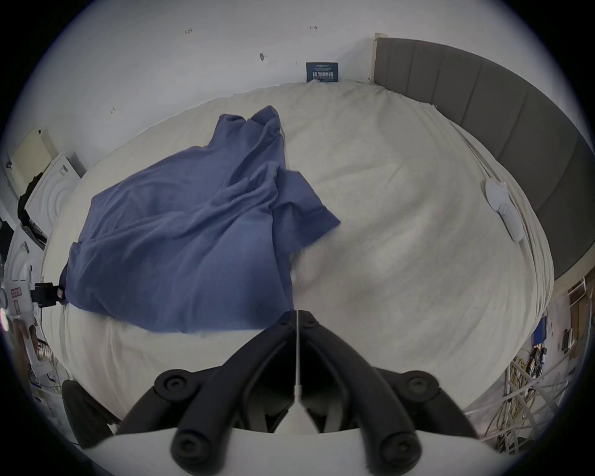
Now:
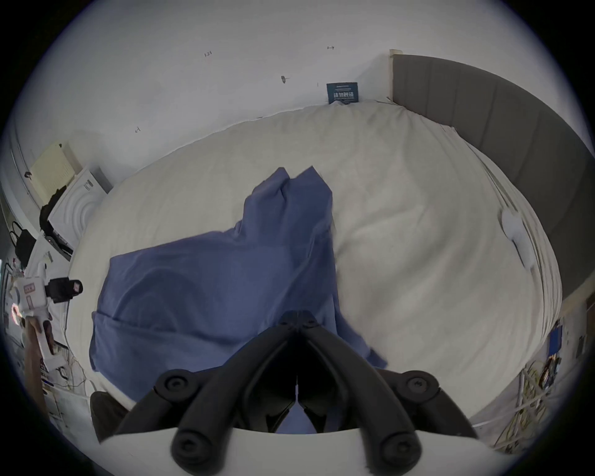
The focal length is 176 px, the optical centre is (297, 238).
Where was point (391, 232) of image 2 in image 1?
[357, 187]
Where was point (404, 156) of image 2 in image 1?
[378, 122]
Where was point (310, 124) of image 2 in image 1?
[283, 96]
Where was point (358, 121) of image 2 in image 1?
[333, 94]
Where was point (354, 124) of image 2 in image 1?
[328, 96]
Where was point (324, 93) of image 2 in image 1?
[303, 72]
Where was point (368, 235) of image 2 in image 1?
[330, 189]
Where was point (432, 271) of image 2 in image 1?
[407, 229]
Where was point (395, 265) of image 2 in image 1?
[362, 219]
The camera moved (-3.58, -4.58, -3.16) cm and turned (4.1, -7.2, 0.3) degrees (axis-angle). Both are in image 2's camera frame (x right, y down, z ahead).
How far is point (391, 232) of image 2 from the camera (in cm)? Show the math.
Same point in image 1: (357, 187)
Lens distortion: too large to triangulate
Estimated depth ≈ 24.9 cm
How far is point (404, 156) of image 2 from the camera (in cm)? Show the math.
Same point in image 1: (378, 122)
Lens distortion: too large to triangulate
Estimated depth ≈ 34.0 cm
